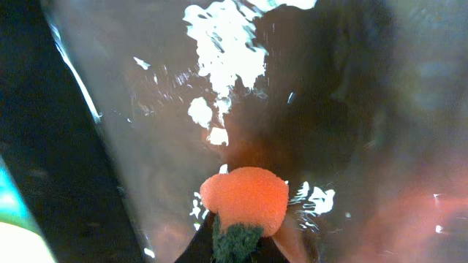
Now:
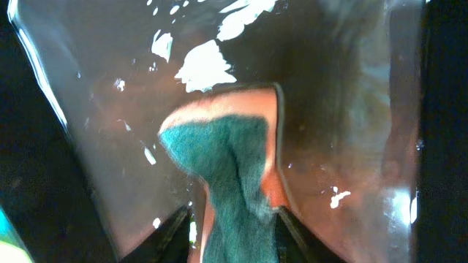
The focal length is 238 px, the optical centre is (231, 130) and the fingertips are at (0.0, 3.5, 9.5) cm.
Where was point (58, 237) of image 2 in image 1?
[82, 234]
